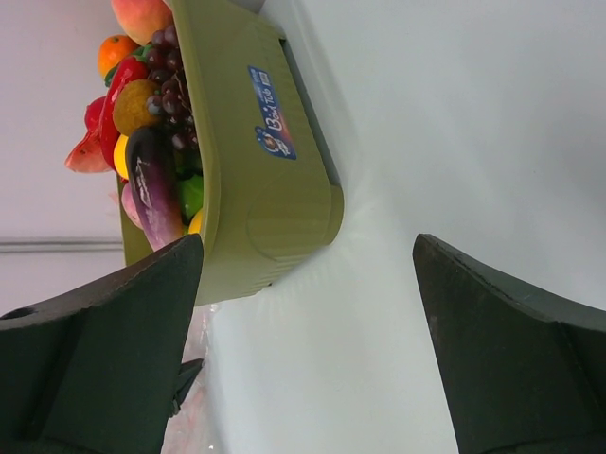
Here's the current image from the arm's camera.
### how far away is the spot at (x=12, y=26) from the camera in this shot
Estimated at 464 mm.

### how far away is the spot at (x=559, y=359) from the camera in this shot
Estimated at 69 mm.

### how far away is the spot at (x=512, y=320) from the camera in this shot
Estimated at 83 mm.

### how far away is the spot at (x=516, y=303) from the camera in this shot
Estimated at 84 mm.

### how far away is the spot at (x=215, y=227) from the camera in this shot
Estimated at 275 mm.

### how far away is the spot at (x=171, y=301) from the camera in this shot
Estimated at 117 mm.

